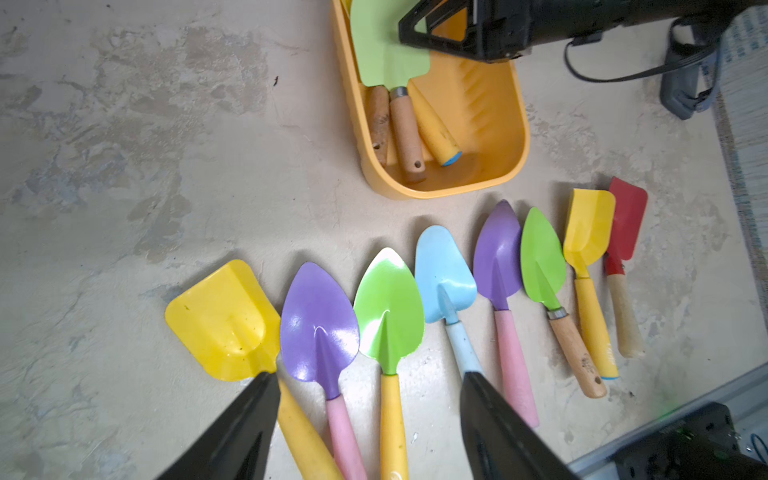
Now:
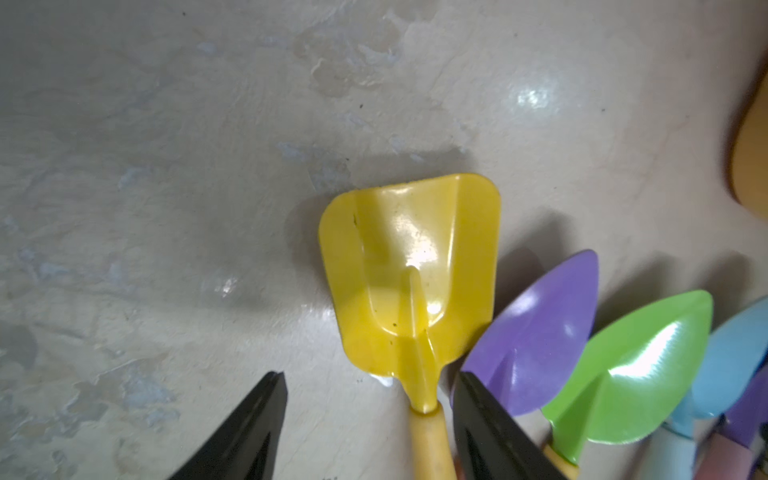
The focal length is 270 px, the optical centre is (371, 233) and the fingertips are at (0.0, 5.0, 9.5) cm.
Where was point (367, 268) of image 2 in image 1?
[208, 327]
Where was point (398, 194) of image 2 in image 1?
[201, 286]
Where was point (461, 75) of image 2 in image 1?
[216, 222]
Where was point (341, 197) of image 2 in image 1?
[172, 302]
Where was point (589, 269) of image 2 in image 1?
[312, 271]
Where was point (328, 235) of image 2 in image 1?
[173, 322]
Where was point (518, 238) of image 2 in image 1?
[286, 272]
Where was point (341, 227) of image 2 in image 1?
[180, 315]
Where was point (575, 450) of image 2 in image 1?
[389, 368]
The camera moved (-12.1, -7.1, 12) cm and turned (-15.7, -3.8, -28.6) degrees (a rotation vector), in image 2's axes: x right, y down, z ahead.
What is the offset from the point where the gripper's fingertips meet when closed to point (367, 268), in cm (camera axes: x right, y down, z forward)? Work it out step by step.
Same point in image 1: (208, 327)
Lens distortion: small
Without the rotation = (208, 327) rotated by (15.7, 3.8, 28.6) degrees = (227, 171)
Disparity in x = 227 - 367 = -140 px
Pixels from centre = 227 - 371 = -144 px
Depth = (focal length · move right - pixels from centre · move ahead) / disparity = (270 · (-12.1) - (-144) · 12) / (-140) = (-3267 - (-1728)) / (-140) = -1539 / (-140) = 11.0 cm
Right of the camera = (x - centre x) · depth / focal length = (367 - 371) · 11.0 / 270 = -0.2 cm
Down from the camera = (y - centre y) · depth / focal length = (268 - 233) · 11.0 / 270 = 1.4 cm
From the fingertips = (right, down, depth) - fingertips = (-0.2, 1.4, 11.0) - (0.0, 5.0, 9.5) = (-0.2, -3.6, 1.5) cm
Between the fingers? no
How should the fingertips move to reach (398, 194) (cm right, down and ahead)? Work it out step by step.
Same point in image 1: (201, 286)
Lens distortion: small
Without the rotation = (201, 286) rotated by (15.7, 3.8, 28.6) degrees = (234, 132)
Disparity in x = 234 - 398 = -164 px
Pixels from centre = 234 - 371 = -137 px
Depth = (focal length · move right - pixels from centre · move ahead) / disparity = (270 · (-12.1) - (-137) · 12) / (-164) = (-3267 - (-1644)) / (-164) = -1623 / (-164) = 9.9 cm
Right of the camera = (x - centre x) · depth / focal length = (398 - 371) · 9.9 / 270 = 1.0 cm
Down from the camera = (y - centre y) · depth / focal length = (194 - 233) · 9.9 / 270 = -1.4 cm
From the fingertips = (right, down, depth) - fingertips = (1.0, -1.4, 9.9) - (0.0, 5.0, 9.5) = (1.0, -6.4, 0.4) cm
Between the fingers? no
